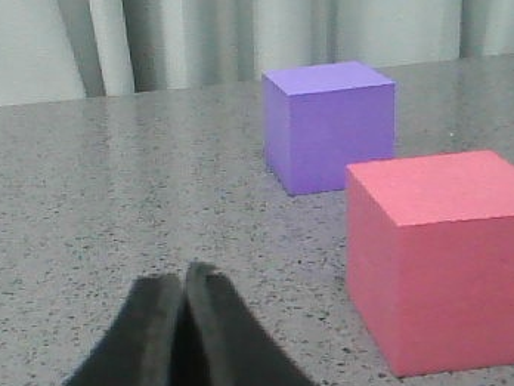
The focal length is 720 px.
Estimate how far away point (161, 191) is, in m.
0.433
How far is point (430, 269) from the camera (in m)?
0.242
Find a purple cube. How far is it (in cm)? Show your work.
Location: (328, 113)
Edge pixels: (264, 130), (392, 126)
Span in pixels = sqrt((392 - 264)^2 + (130 - 126)^2) = 128 px
Physical span: about 7.7 cm
Depth = focal length * physical span / span in pixels = 720 * 7.7 / 128 = 43.3 cm
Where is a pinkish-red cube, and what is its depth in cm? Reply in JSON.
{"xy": [460, 240], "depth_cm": 23.9}
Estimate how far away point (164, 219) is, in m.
0.394
